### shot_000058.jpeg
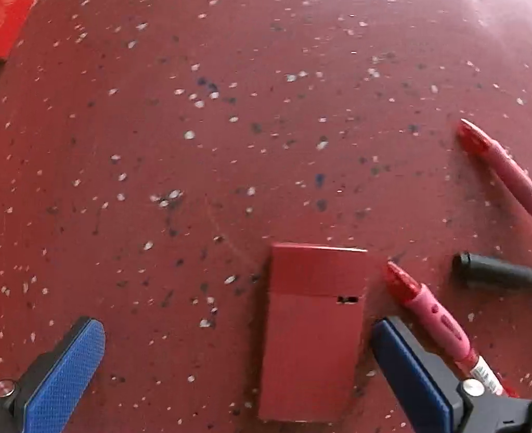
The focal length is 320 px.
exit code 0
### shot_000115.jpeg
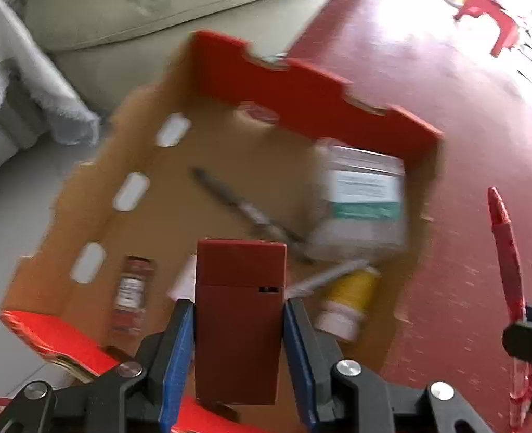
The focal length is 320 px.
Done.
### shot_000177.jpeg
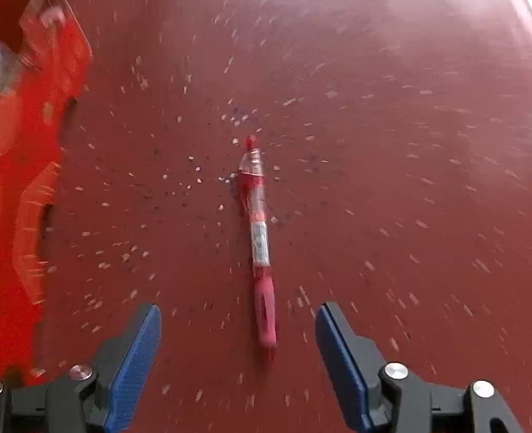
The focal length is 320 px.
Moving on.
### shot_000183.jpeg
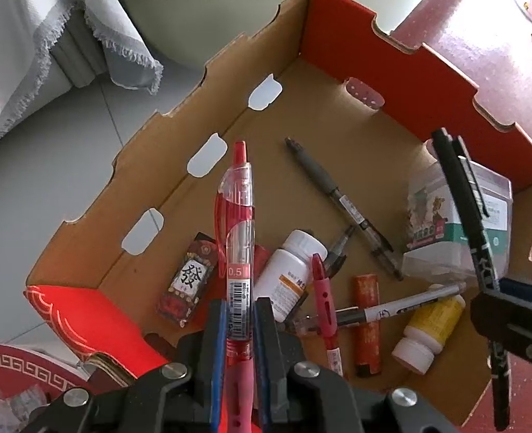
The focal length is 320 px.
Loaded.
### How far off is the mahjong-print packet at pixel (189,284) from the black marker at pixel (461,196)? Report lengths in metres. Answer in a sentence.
The distance is about 0.168 m.

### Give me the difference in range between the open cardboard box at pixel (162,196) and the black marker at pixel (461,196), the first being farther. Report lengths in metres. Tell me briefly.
By about 0.111 m.

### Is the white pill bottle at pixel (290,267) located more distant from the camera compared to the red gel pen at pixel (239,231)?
Yes.

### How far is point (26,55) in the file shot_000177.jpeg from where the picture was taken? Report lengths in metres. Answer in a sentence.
It's about 0.119 m away.

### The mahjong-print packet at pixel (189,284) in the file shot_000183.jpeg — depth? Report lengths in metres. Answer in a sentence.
Its depth is about 0.205 m.

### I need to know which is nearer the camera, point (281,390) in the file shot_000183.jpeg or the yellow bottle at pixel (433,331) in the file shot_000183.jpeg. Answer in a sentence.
The nearer one is point (281,390) in the file shot_000183.jpeg.

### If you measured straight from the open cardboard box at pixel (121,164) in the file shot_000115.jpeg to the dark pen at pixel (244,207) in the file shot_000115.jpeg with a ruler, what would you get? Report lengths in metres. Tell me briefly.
About 0.110 m apart.

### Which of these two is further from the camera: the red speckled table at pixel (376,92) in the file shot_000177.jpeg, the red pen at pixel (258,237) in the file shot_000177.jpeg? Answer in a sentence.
The red speckled table is farther.

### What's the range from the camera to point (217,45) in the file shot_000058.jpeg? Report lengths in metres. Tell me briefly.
0.109 m from the camera.

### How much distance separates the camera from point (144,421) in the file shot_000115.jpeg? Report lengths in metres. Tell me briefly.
About 0.061 m from the camera.

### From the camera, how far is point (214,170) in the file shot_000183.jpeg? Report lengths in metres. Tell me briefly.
About 0.238 m.

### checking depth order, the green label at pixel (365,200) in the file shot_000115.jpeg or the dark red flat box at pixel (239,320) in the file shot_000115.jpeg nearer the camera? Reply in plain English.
The dark red flat box, by the look of it.

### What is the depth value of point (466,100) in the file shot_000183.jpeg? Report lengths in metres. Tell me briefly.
Roughly 0.190 m from the viewpoint.

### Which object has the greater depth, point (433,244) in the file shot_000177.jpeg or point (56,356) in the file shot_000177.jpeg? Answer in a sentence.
I'd go with point (433,244) in the file shot_000177.jpeg.

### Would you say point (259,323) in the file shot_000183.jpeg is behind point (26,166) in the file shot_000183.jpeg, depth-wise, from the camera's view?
No.

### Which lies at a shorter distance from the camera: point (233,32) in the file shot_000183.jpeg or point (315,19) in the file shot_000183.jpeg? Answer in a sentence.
Point (315,19) in the file shot_000183.jpeg is nearer.

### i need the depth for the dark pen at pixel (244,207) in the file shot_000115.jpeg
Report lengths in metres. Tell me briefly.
0.273 m from the camera.

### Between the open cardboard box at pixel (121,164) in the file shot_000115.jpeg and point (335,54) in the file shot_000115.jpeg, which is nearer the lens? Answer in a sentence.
That's the open cardboard box at pixel (121,164) in the file shot_000115.jpeg.

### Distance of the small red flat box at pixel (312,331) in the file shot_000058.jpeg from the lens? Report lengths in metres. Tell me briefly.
Depth: 0.099 m.

